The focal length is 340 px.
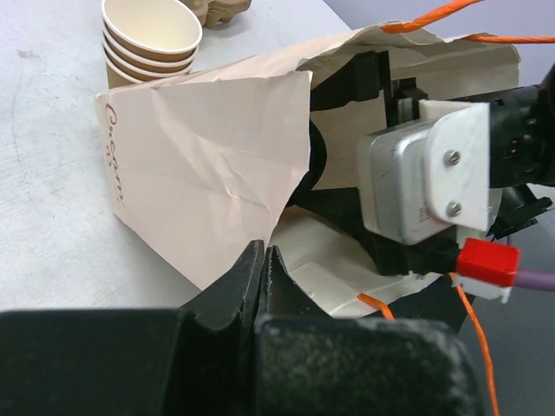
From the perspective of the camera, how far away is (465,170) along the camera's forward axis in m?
0.12

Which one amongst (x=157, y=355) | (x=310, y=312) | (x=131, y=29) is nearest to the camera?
(x=157, y=355)

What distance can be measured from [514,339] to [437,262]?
507mm

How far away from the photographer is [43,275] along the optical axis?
0.29 metres

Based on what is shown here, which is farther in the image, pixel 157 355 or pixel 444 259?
pixel 444 259

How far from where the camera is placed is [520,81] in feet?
2.07

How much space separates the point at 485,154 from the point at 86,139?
0.38 m

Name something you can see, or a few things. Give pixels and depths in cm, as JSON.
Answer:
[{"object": "paper bag", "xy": [199, 165], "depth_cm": 17.8}]

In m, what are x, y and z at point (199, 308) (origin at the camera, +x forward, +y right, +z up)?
(0.078, -0.017, -0.022)

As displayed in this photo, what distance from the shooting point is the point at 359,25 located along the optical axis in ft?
2.60

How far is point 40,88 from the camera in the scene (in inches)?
14.79

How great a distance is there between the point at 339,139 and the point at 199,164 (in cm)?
14.3

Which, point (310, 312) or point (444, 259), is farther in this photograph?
point (444, 259)

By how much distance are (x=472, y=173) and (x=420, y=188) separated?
0.02 m

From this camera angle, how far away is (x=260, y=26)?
0.61 meters

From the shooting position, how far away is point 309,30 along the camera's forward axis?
678 mm

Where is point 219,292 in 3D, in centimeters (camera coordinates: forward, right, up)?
(9.0, -1.5, -2.1)

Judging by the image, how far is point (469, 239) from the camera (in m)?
0.13
